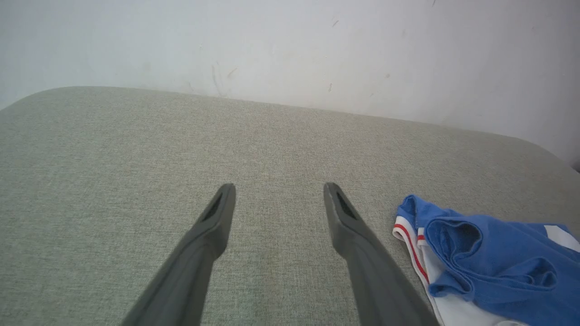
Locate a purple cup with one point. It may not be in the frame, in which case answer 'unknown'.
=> unknown
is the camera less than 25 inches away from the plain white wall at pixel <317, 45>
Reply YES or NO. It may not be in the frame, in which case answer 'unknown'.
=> YES
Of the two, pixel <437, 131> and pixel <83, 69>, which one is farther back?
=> pixel <83, 69>
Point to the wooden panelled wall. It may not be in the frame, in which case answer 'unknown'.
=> unknown
